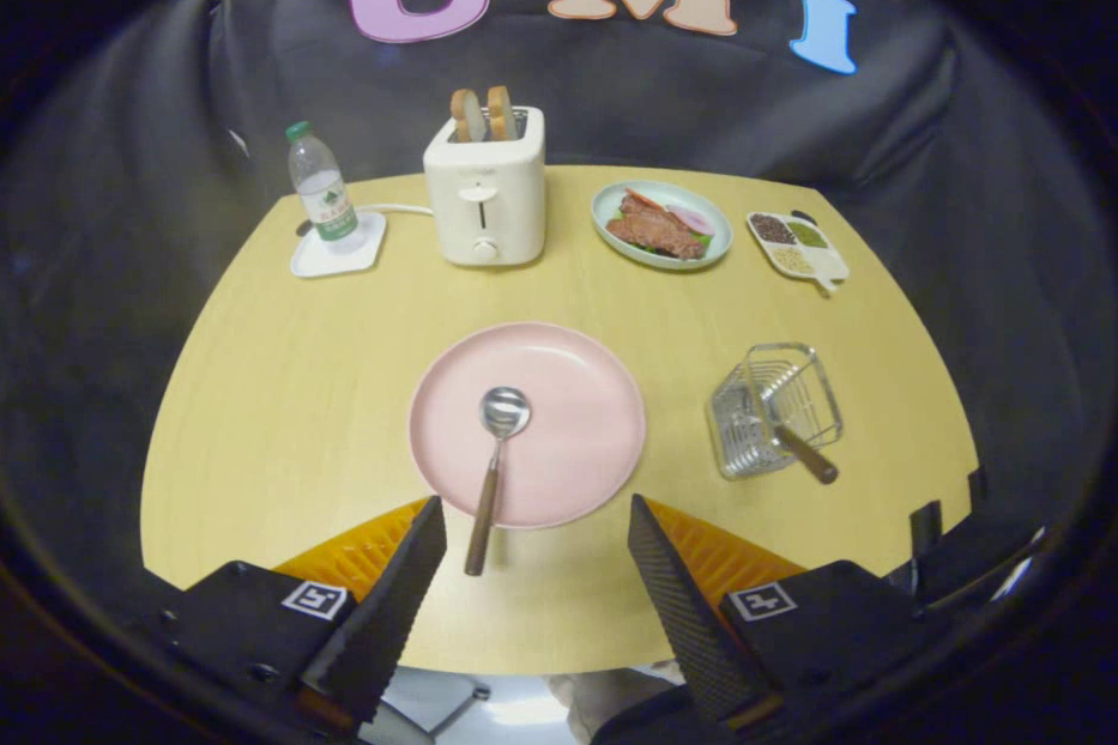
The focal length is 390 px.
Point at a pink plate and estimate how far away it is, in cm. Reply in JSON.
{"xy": [573, 454], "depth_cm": 34.1}
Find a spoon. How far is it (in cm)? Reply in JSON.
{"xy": [503, 404], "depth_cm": 35.8}
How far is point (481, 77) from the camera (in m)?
0.533
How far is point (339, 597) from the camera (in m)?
0.062
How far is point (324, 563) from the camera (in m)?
0.082
